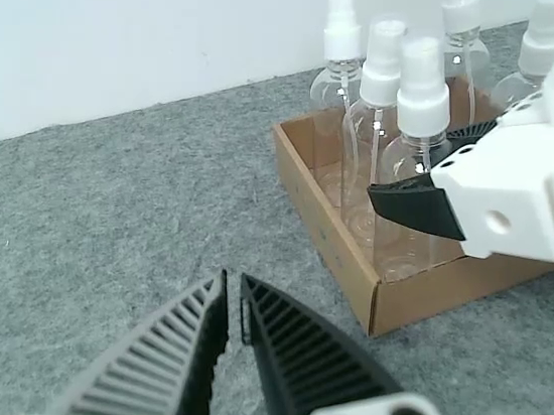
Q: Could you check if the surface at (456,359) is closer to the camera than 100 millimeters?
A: No
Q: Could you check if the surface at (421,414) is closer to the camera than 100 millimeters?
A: Yes
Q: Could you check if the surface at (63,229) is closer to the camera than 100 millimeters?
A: No
